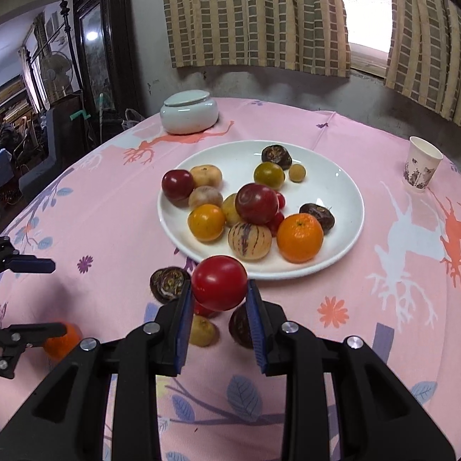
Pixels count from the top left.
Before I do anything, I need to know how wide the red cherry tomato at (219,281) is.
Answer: 1 inch
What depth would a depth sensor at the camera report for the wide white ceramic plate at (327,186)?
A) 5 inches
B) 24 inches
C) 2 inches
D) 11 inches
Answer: D
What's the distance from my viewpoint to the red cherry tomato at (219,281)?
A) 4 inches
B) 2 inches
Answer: A
